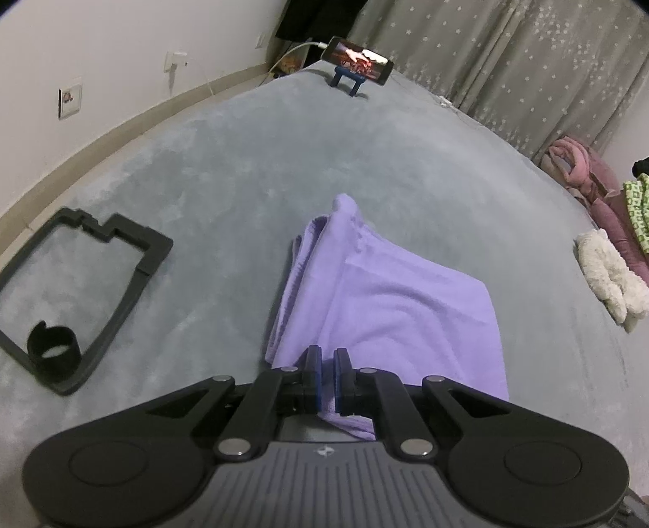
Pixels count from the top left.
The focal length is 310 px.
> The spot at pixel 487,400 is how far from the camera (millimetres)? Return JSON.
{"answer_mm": 75}
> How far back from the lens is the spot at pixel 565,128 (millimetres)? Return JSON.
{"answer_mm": 1747}
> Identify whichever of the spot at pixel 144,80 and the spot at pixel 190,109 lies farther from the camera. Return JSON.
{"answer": "spot at pixel 190,109"}
